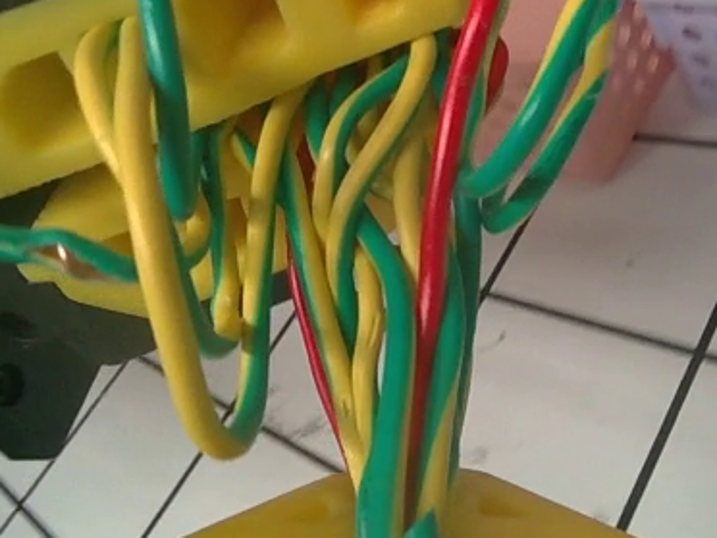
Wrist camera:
The distance from the camera to the point at (442, 135) is 70 mm.
From where the picture was taken, the point at (45, 134) is about 86 mm away.
From where the picture was taken, the point at (658, 224) is about 320 mm away.
Behind the point at (637, 440), at a greater camera distance, sits the point at (26, 510), by 151 mm.
Taking depth into account, the point at (637, 440) and the point at (45, 134) are 243 mm apart.
The point at (347, 53) and the point at (26, 510) are 414 mm apart.
The picture puts the point at (255, 309) at a depth of 87 mm.
The estimated depth of the point at (347, 53) from the camera is 83 mm.
